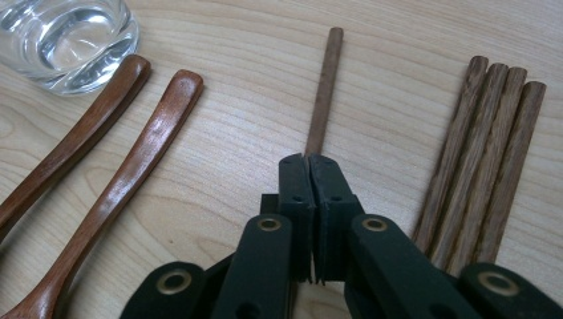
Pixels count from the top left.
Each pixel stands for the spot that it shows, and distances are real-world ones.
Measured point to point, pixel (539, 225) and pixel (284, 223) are 103mm apart.
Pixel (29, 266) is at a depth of 123mm.
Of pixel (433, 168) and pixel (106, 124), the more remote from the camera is pixel (106, 124).
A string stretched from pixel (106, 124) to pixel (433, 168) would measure 152mm.
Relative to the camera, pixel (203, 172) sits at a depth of 130mm.
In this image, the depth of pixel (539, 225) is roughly 107mm.
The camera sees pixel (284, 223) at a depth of 70mm.
